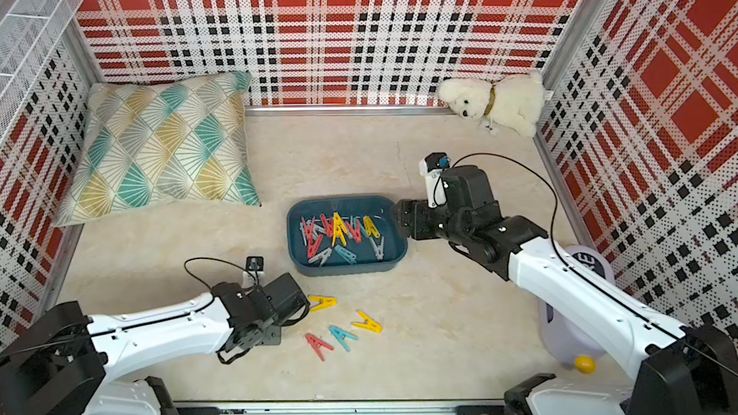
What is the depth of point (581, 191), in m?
1.08
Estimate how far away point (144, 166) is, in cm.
92.4
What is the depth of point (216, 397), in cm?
78.7
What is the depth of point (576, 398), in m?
0.56
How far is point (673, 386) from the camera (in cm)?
40.0
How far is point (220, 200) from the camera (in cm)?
94.8
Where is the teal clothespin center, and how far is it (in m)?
(340, 335), 0.851 m
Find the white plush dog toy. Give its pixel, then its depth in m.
(515, 104), 1.160 m
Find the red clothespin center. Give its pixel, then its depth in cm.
(317, 345), 84.5 cm
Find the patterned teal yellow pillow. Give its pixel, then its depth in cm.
(184, 141), 95.2 cm
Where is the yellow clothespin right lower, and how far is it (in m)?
(370, 324), 0.860 m
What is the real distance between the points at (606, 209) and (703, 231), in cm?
24.2
